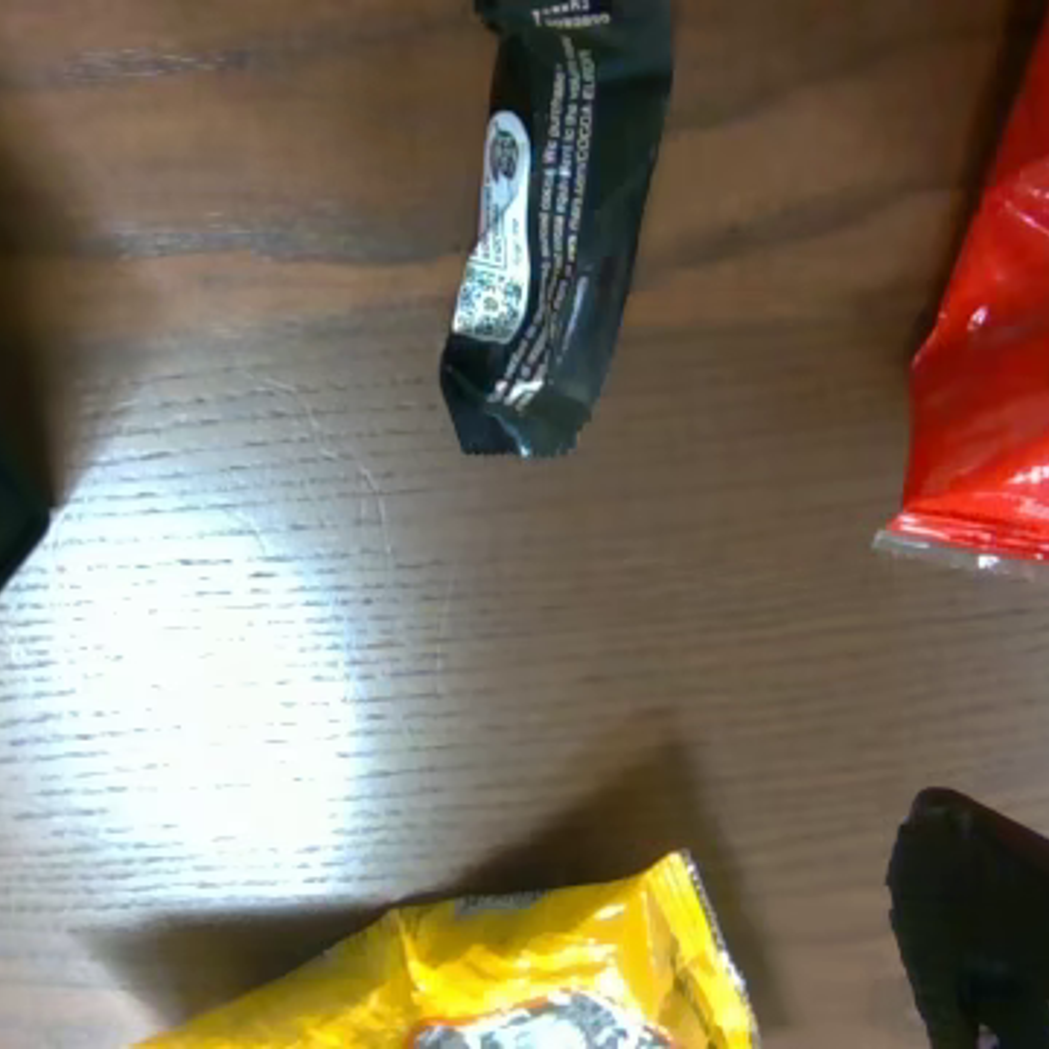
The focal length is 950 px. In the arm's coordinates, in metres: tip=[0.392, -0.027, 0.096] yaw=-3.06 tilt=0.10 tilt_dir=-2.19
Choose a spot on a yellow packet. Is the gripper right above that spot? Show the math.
Yellow packet: at (590, 965)
Where the gripper would land: (396, 510)
Gap right in the image ≈ 0.041 m
Gap up in the image ≈ -0.096 m
Image right, in the arm's axes = (cos(yaw), sin(yaw)) = (cos(-3.06), sin(-3.06)) = (-0.997, -0.082)
Image up, in the arm's axes = (-sin(yaw), cos(yaw)) = (0.082, -0.997)
Move = gap right * image right + gap up * image up = 0.041 * (-0.997, -0.082) + (-0.096) * (0.082, -0.997) = (-0.049, 0.092) m
Goal = tip + move = (0.392, -0.027) + (-0.049, 0.092) = (0.343, 0.065) m
Length of the move = sqrt((-0.049)^2 + 0.092^2) = 0.104 m
Lined up (within 0.02 m)? 0.104 >= 0.02, so no
